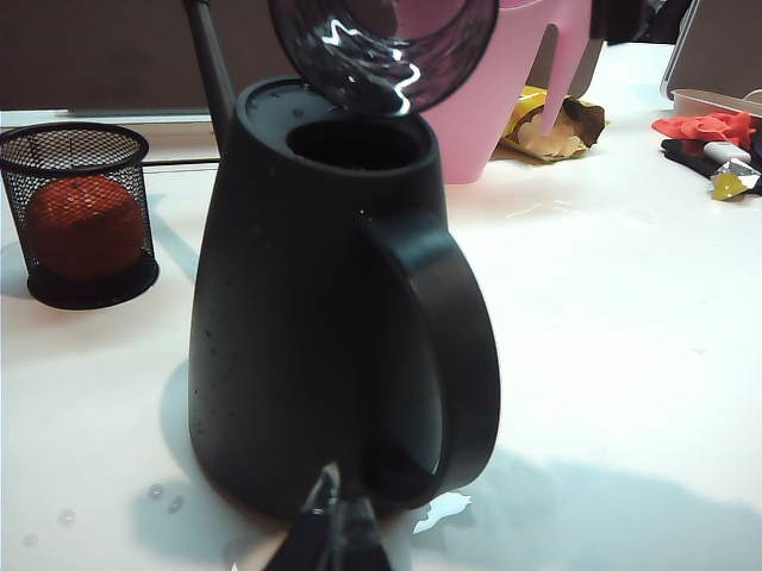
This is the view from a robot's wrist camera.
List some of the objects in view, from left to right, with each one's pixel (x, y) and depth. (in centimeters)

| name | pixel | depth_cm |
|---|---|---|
| black mesh pen holder | [75, 192] | 33.2 |
| red ball | [80, 228] | 34.0 |
| black watering can | [338, 315] | 19.7 |
| pink pitcher | [468, 125] | 57.5 |
| yellow snack bag | [579, 124] | 76.2 |
| red cloth | [731, 127] | 82.8 |
| silver foil wrapper | [735, 177] | 67.0 |

